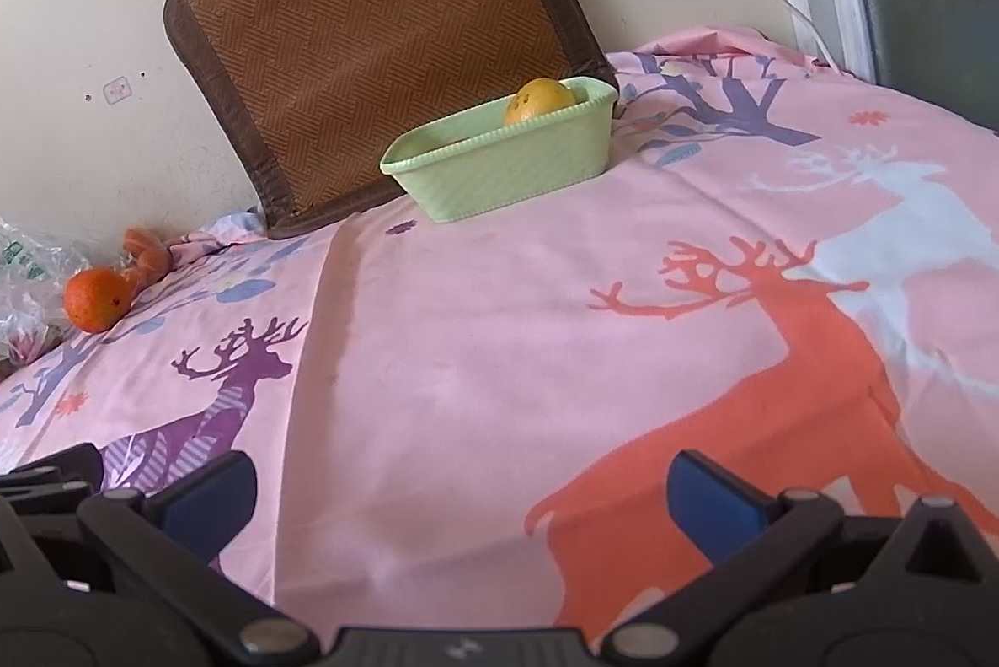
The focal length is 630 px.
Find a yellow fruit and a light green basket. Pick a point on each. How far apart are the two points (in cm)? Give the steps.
Yellow fruit: pixel (541, 94), depth: about 48.3 cm
Light green basket: pixel (462, 167), depth: about 40.7 cm
Difference across the image: about 10.1 cm
Depth difference = 48.3 - 40.7 = 7.6 cm
Total distance = sqrt(difference across the image^2 + depth difference^2) = sqrt(10.1^2 + 7.6^2) = 12.6 cm
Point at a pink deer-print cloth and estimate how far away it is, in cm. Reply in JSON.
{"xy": [808, 277], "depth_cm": 23.5}
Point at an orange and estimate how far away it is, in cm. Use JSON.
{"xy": [96, 296], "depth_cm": 51.6}
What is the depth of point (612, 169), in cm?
42.0
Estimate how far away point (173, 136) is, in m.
0.635
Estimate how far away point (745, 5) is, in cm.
59.1
